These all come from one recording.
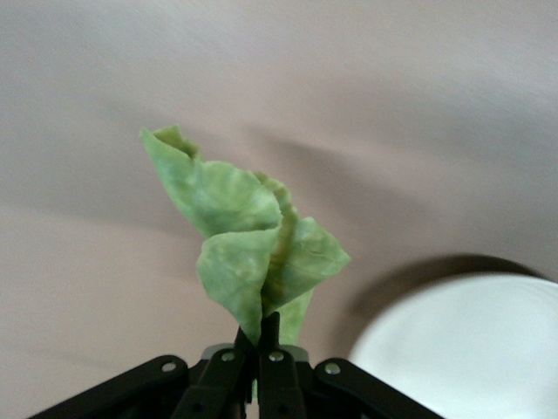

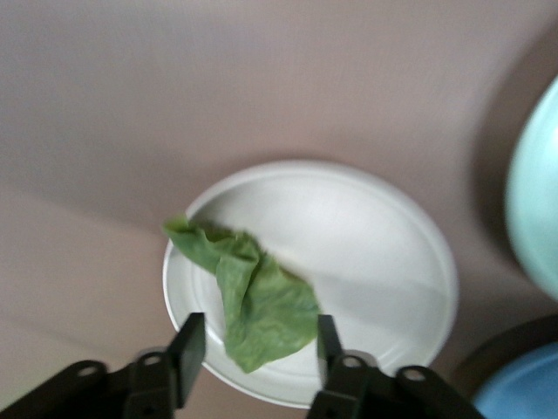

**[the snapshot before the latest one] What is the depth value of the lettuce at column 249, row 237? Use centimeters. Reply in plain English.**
It's 12.5 centimeters away.

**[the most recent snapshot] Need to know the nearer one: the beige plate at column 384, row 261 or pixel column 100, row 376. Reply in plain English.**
Pixel column 100, row 376 is in front.

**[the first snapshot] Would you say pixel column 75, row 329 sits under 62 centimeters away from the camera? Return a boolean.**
True

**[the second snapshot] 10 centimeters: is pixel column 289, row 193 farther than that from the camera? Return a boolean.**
True

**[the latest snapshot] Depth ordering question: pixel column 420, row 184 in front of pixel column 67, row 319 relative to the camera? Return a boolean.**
True

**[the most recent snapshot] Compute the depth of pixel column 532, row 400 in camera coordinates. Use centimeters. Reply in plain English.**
About 24.3 centimeters.

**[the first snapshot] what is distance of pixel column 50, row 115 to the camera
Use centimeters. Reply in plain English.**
22.8 centimeters from the camera.

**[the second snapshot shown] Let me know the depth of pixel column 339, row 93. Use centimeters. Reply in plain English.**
The camera is 20.0 centimeters from pixel column 339, row 93.

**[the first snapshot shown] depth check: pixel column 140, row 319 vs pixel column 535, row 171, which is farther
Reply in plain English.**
Pixel column 140, row 319 is farther.

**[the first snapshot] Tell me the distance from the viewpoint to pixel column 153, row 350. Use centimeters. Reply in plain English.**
Approximately 31.2 centimeters.

